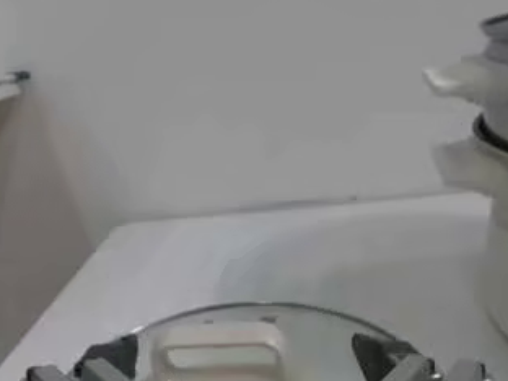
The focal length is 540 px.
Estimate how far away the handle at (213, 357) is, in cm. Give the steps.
Actual size ≈ 8.3 cm
Endpoints: (151, 359), (285, 356)
Size in pixels = sqrt((285 - 151)^2 + (359 - 356)^2) = 134 px
Distance from the camera = focal length * actual size / size in pixels = 540 * 8.3 / 134 = 33.4 cm
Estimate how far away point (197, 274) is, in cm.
56.8
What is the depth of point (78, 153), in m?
0.741
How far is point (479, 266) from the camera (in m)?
0.497
